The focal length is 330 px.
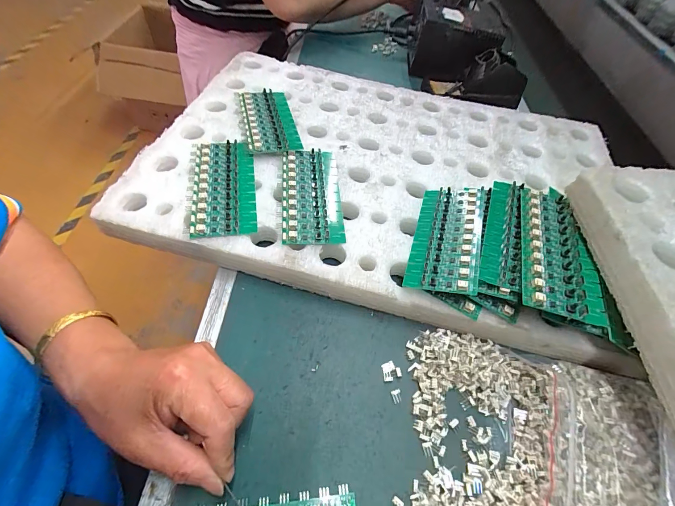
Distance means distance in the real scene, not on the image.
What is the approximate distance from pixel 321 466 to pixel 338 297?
0.455ft

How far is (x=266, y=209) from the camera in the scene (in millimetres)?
344

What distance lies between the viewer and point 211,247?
312 millimetres

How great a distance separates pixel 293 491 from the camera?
0.773 ft

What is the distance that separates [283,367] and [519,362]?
21.1 centimetres

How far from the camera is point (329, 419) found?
0.873ft

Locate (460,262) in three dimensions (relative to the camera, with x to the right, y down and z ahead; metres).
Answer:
(0.111, 0.009, 0.300)

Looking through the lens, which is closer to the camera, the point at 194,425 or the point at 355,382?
the point at 194,425

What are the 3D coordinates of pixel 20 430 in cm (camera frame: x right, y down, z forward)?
(-21.0, 11.7, 21.9)

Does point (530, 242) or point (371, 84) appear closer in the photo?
point (530, 242)

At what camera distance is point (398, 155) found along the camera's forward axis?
0.420 metres

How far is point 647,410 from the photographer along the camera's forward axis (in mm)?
260

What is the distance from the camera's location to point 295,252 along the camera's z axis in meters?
0.314

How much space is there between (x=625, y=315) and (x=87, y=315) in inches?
16.34

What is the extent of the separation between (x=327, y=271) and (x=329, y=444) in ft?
0.457

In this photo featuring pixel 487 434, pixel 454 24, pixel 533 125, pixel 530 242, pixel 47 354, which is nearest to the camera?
pixel 47 354

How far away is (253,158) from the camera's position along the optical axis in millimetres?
383

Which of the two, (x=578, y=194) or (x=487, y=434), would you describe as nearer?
(x=487, y=434)

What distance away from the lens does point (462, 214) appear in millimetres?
342

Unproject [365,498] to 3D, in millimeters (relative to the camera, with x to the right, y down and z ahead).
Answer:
(20, 176, 237)

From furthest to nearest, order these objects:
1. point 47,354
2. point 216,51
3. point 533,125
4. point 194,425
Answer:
point 216,51 → point 533,125 → point 47,354 → point 194,425

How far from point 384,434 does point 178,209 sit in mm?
280

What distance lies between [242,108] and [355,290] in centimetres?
29.1
